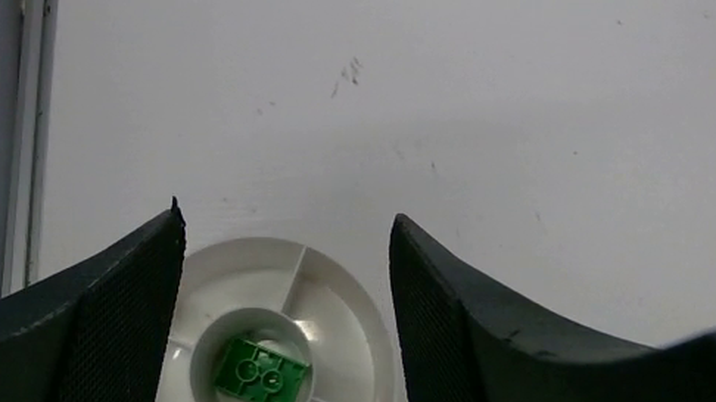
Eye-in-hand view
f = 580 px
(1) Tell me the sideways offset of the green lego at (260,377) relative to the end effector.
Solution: 0.8 in left.
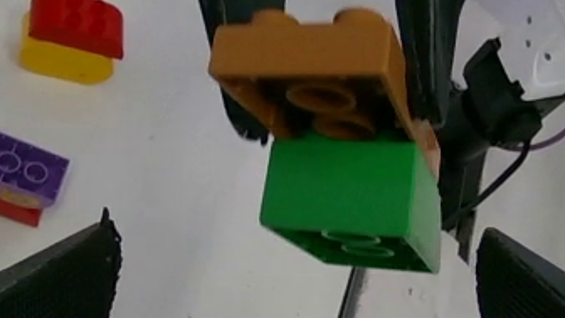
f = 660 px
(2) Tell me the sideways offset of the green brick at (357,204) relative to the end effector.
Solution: 0.5 in right.
